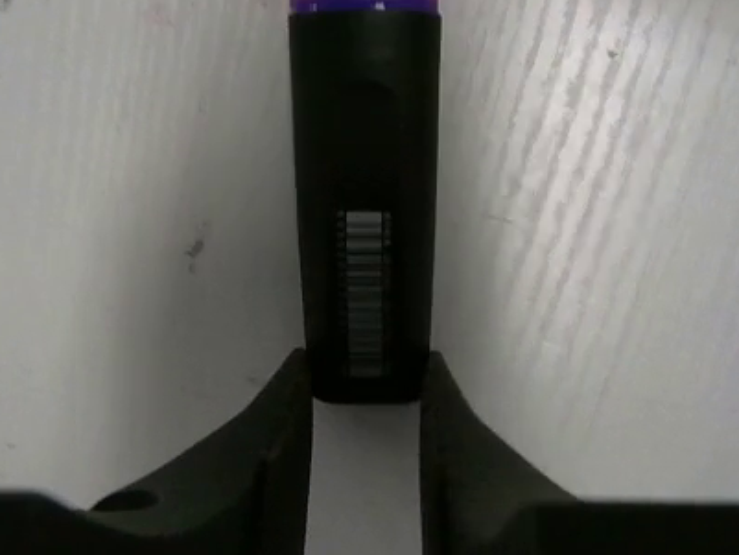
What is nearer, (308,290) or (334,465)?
(308,290)

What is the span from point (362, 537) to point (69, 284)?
83 millimetres

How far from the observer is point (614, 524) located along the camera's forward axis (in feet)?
0.108

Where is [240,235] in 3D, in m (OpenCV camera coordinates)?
(-0.026, -0.009, 0.150)

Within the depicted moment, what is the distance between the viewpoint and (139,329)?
6.11 inches

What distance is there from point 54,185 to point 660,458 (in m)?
0.139

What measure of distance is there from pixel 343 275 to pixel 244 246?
0.030 meters

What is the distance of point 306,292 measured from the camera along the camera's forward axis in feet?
0.442

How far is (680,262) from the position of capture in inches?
5.58

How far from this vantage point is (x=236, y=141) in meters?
0.146

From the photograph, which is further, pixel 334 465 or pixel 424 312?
pixel 334 465

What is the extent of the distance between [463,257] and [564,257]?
20 mm

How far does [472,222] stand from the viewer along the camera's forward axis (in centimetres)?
14.5

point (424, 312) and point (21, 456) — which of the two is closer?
point (424, 312)

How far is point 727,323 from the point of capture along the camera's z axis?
143 mm

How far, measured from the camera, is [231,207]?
149 millimetres

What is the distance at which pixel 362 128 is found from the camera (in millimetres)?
121

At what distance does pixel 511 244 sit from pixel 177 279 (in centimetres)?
6.9

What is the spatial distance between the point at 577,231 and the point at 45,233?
11.0cm

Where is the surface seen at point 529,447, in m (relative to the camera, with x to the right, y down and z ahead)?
(0.034, 0.036, 0.151)

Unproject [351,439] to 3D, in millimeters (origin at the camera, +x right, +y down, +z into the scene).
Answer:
(-4, 35, 155)
